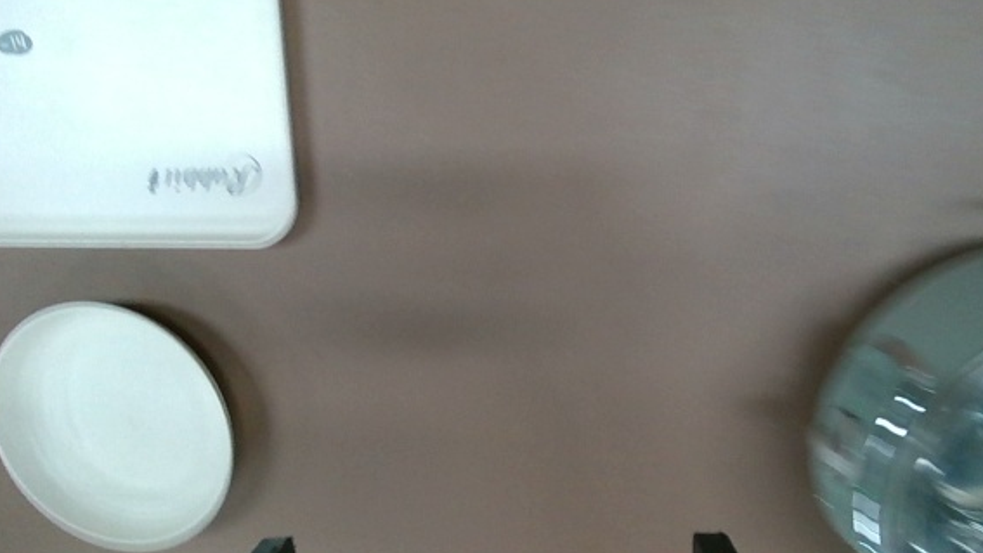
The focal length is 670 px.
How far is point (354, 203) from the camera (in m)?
0.45
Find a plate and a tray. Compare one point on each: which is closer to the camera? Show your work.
Plate: at (111, 425), depth ≈ 52.1 cm
Tray: at (130, 75), depth ≈ 44.7 cm
Depths: 44.7 < 52.1
Closer: tray
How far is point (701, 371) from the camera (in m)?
0.45
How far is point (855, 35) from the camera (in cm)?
38.7
